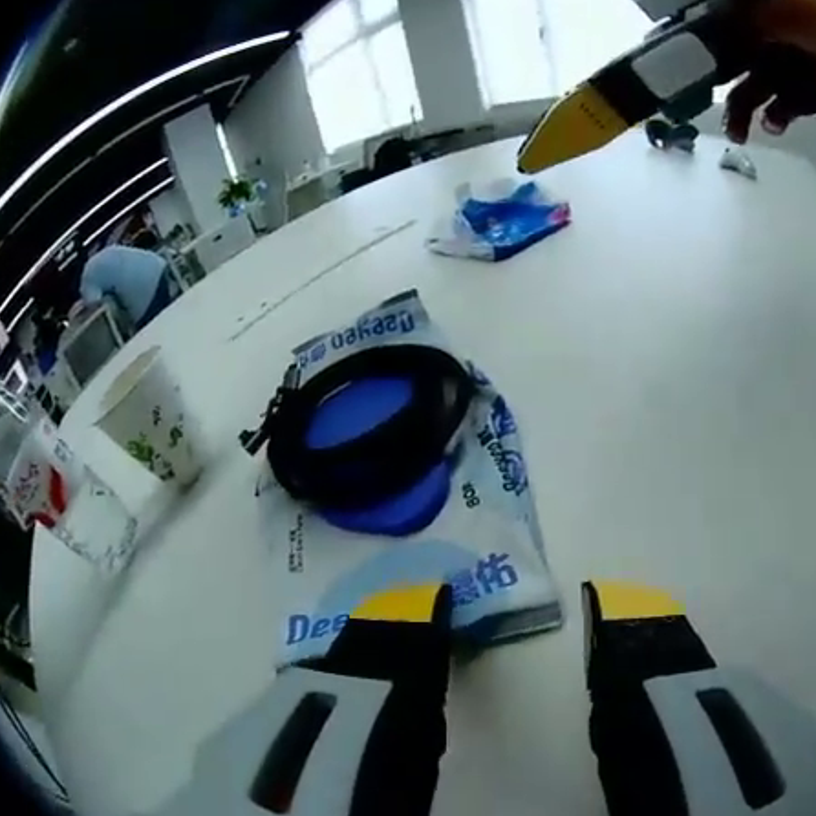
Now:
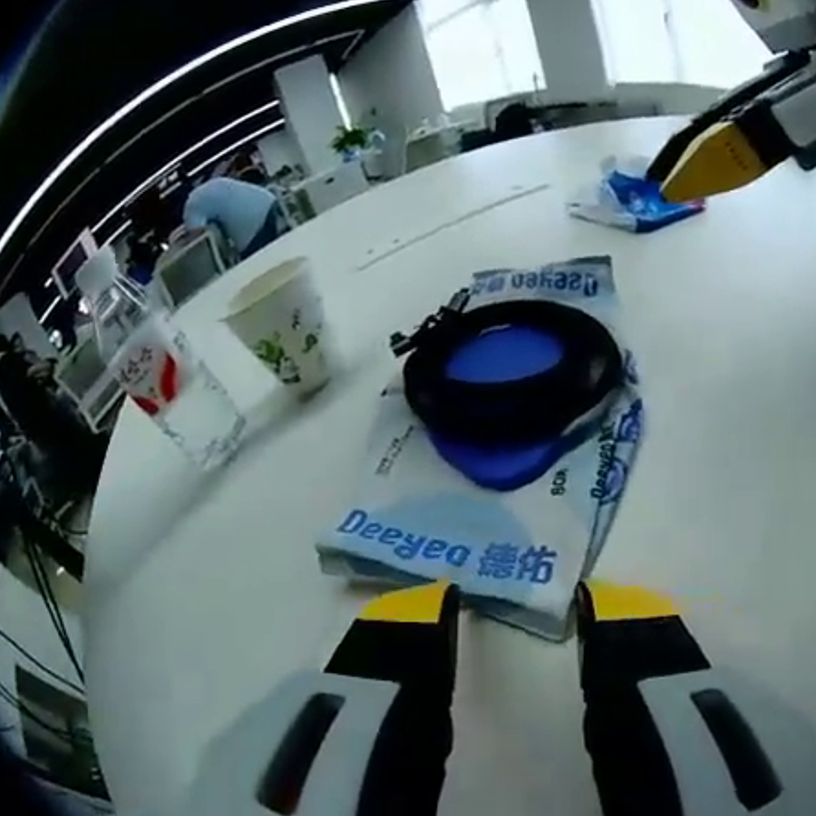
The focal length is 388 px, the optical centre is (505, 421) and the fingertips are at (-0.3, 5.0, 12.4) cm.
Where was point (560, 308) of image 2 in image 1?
[389, 349]
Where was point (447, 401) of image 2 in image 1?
[320, 474]
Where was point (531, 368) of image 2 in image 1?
[386, 411]
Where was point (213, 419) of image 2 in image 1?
[106, 524]
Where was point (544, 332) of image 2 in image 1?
[385, 376]
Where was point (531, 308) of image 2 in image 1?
[362, 360]
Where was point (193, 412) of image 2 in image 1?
[86, 520]
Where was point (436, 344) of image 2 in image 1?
[287, 426]
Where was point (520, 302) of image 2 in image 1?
[348, 359]
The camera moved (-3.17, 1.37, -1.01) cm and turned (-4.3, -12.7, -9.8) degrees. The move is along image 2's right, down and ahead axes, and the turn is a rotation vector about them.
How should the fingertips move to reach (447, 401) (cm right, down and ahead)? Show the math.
Same point in image 1: (320, 474)
Lens distortion: too large to triangulate
Estimated depth: about 17.6 cm
Right of the camera = (x - centre x) * depth / focal length = (447 - 505) * 17.6 / 388 = -2.6 cm
Down from the camera = (y - centre y) * depth / focal length = (401 - 421) * 17.6 / 388 = -0.9 cm
Offset = (right, down, depth) - fingertips = (-2.6, -0.9, 17.6) - (-0.3, 5.0, 12.4) = (-2.3, -5.9, 5.2) cm
If I closed now, would that point be between the fingertips? no
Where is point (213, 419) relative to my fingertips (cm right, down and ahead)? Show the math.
Same point in image 1: (106, 524)
Lens distortion: too large to triangulate
Estimated depth: about 20.9 cm
Right of the camera: about -20.0 cm
Down from the camera: about -0.1 cm
Offset = (right, down, depth) - fingertips = (-20.0, -0.1, 20.9) - (-0.3, 5.0, 12.4) = (-19.7, -5.1, 8.5) cm
If I closed now, would that point be between the fingertips? no
